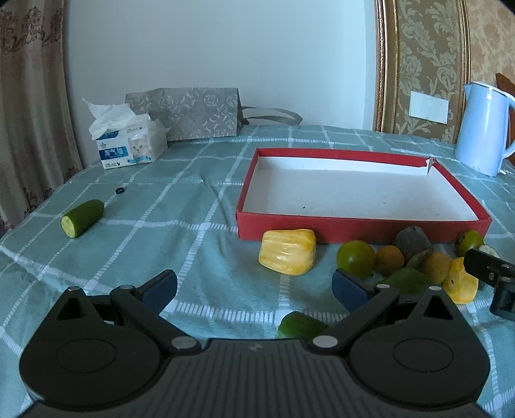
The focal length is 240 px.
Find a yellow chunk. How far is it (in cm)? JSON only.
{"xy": [286, 251], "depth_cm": 20.1}
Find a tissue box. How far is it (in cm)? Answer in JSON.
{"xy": [140, 142], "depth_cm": 42.1}
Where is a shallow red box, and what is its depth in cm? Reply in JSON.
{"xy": [344, 195], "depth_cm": 30.8}
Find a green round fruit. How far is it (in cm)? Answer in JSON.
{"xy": [356, 256], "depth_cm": 18.0}
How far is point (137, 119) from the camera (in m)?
0.420
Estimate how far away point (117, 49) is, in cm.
67.5
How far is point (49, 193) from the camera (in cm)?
73.3
